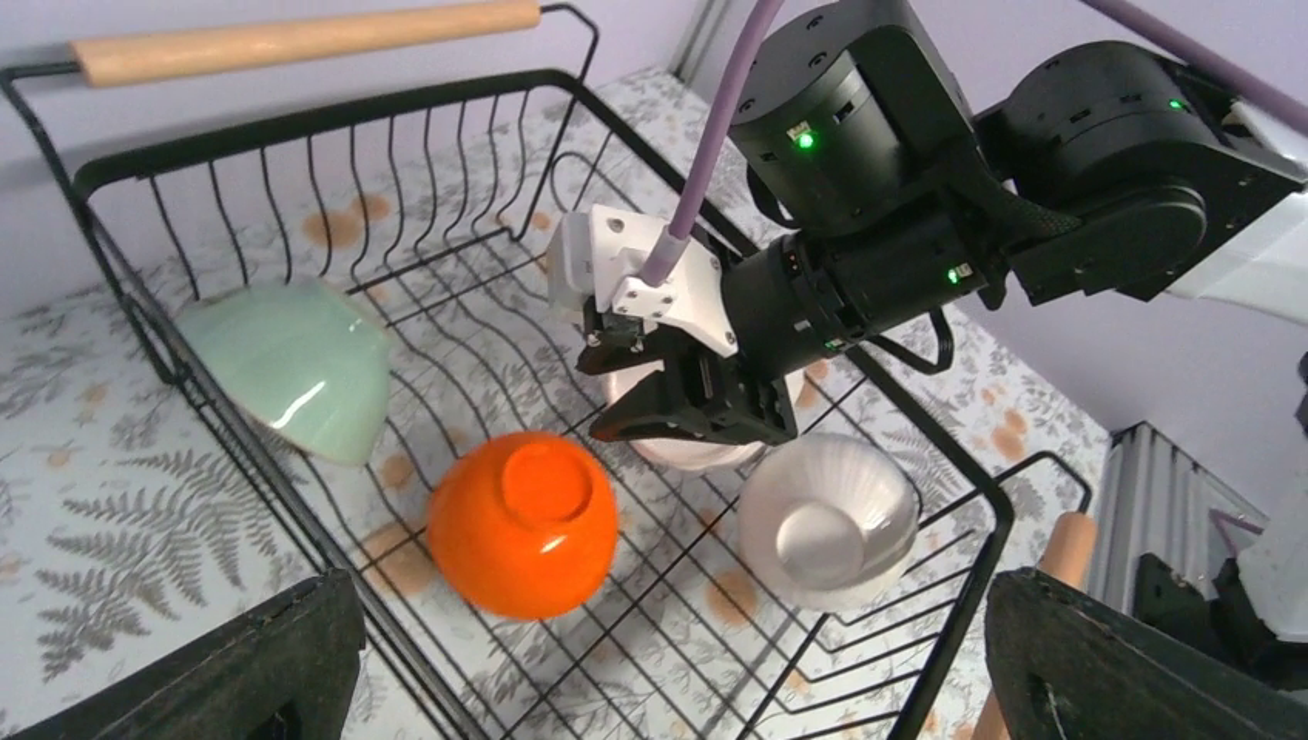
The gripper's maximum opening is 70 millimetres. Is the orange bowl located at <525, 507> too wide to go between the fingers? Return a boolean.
True
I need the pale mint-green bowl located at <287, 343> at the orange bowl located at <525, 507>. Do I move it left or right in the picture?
Right
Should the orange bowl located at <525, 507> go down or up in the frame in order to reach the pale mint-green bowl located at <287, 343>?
Up
